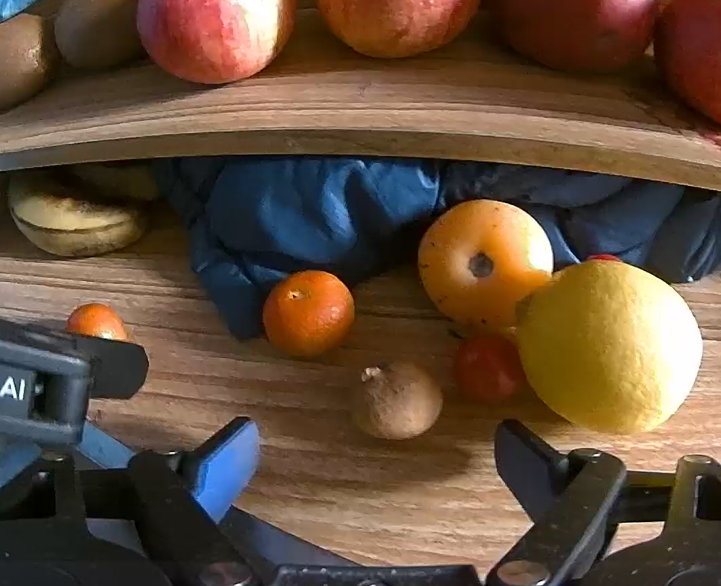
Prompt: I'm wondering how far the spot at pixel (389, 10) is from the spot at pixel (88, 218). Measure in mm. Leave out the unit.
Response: 162

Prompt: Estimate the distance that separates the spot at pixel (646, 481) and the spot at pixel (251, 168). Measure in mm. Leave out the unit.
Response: 162

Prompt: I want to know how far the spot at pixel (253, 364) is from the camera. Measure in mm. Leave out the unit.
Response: 187

